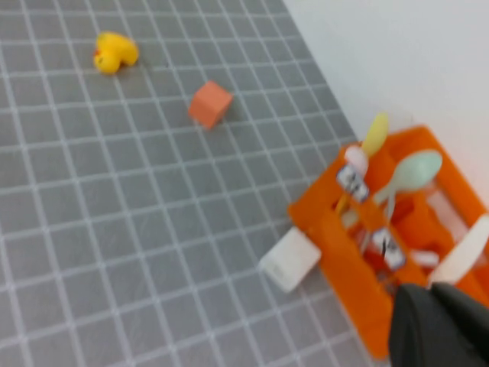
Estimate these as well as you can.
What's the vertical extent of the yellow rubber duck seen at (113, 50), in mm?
I'd say 31 mm.
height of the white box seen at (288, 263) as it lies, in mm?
It's 26 mm tall.
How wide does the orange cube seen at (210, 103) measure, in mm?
43 mm or so.
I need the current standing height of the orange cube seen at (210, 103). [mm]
It's 32 mm tall.
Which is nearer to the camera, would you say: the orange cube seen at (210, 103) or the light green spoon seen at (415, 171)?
The light green spoon sits closer.
